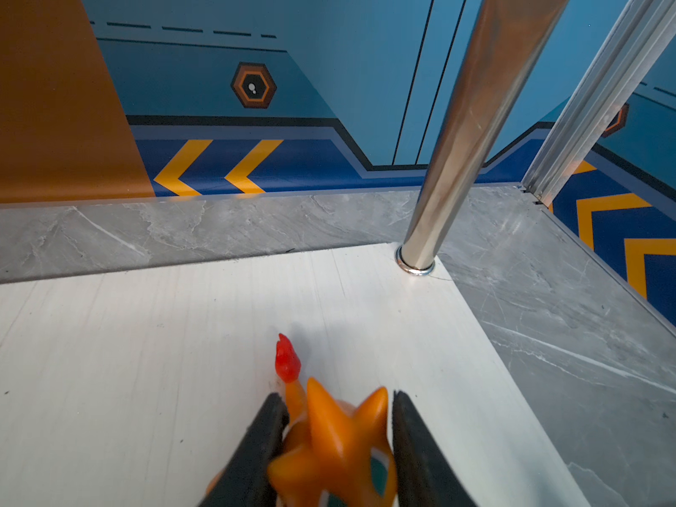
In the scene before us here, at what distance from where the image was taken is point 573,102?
1.324 feet

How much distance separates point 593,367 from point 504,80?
255 millimetres

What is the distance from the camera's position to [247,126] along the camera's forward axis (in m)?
0.334

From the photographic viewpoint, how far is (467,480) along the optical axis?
0.433 feet

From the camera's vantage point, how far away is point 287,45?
28.8 centimetres

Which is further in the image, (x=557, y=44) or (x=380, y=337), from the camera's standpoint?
(x=557, y=44)

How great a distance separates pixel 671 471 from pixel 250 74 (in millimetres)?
469

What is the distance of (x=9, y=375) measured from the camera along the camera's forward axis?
0.457 feet

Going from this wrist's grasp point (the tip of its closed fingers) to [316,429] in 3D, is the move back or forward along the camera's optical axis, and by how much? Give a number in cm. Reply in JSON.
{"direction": "back", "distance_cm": 1.8}

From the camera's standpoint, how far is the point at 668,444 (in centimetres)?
21.7

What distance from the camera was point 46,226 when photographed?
11.35 inches

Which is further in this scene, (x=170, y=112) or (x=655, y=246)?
(x=655, y=246)

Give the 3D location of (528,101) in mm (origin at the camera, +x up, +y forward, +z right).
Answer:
(201, 396, 269)

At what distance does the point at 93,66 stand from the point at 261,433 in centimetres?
35.4

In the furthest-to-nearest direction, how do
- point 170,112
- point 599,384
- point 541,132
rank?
point 541,132 → point 170,112 → point 599,384

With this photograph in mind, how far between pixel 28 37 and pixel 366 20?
1.007 ft

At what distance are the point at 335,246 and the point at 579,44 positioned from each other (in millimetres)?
397

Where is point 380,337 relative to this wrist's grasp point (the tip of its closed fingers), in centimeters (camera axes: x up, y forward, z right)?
(0.0, 7.8, 2.7)

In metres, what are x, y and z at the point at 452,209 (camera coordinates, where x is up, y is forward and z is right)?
(0.026, 0.176, 0.071)

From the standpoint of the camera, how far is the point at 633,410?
230 millimetres

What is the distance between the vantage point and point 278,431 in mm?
78

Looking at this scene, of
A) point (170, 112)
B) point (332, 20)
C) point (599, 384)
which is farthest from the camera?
point (170, 112)

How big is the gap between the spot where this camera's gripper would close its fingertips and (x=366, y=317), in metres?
0.089

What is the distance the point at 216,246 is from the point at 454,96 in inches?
9.79

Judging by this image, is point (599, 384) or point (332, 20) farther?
point (332, 20)

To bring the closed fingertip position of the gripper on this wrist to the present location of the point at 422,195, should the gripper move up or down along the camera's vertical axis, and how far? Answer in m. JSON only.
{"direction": "up", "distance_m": 0.083}

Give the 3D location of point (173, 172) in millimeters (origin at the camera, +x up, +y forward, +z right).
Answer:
(95, 352, -205)
